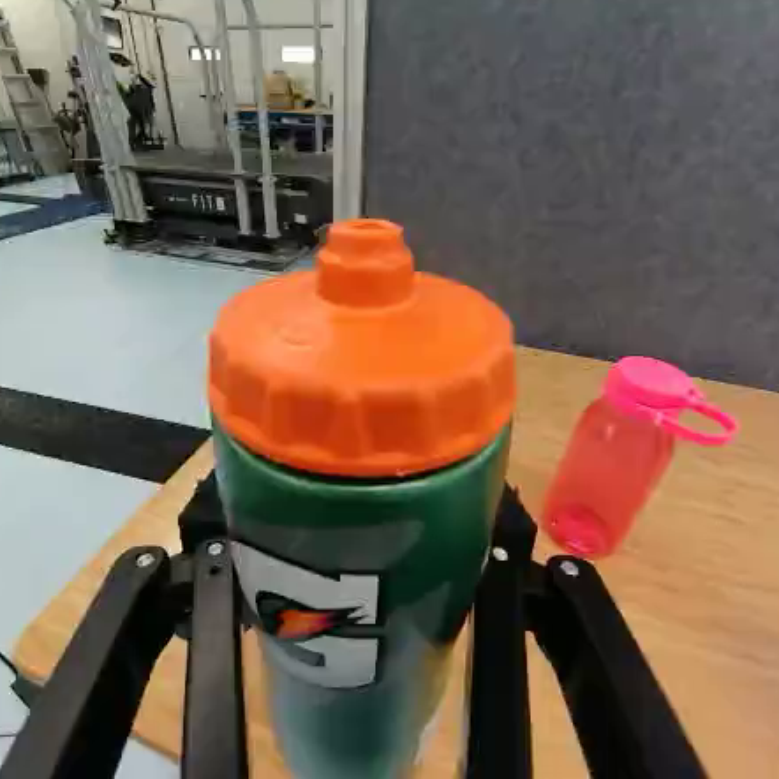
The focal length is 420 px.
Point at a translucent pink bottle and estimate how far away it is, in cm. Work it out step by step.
Location: (601, 469)
Opposite edges: (544, 529), (691, 382)
Span in pixels = sqrt((691 - 544)^2 + (529 - 382)^2) = 208 px
True span: about 17.4 cm
Distance from the camera = focal length * true span / span in pixels = 420 * 17.4 / 208 = 35.1 cm
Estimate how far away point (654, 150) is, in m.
0.519
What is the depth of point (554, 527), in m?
0.372
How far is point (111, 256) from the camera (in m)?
3.152
